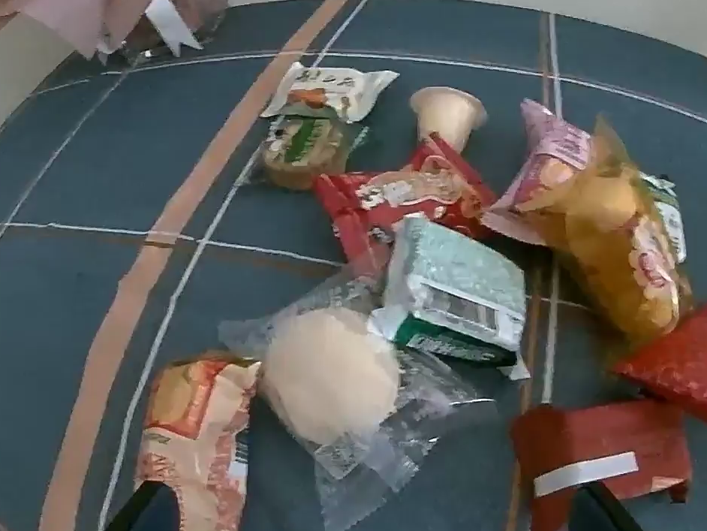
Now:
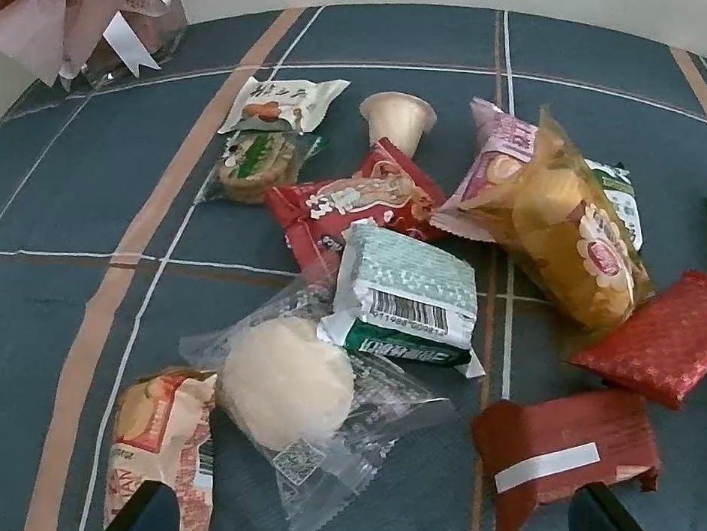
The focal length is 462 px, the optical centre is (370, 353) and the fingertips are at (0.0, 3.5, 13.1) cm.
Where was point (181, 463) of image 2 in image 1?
[217, 450]
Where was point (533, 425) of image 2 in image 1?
[574, 431]
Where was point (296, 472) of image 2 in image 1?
[338, 465]
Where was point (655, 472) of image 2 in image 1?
[687, 484]
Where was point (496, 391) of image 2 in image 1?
[537, 395]
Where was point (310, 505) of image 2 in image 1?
[347, 500]
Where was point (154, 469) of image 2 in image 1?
[189, 455]
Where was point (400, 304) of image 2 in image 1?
[454, 302]
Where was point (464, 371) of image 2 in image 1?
[509, 373]
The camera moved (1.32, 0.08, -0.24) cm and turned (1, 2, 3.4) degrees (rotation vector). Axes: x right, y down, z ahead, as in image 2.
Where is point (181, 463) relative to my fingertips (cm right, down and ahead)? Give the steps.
Match in image 1: (217, 450)
Lens distortion: too large to triangulate
Depth ~ 17.7 cm
Right of the camera ~ -7.9 cm
Down from the camera ~ 4.5 cm
From the fingertips = (right, down, depth) - fingertips = (-7.9, 4.5, 17.7) - (0.0, 3.5, 13.1) = (-7.9, 1.0, 4.6) cm
Between the fingers? no
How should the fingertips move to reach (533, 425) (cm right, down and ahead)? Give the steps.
Match in image 1: (574, 431)
Lens distortion: too large to triangulate
Depth ~ 17.3 cm
Right of the camera ~ 6.4 cm
Down from the camera ~ 2.8 cm
From the fingertips = (right, down, depth) - fingertips = (6.4, 2.8, 17.3) - (0.0, 3.5, 13.1) = (6.4, -0.7, 4.2) cm
Between the fingers? no
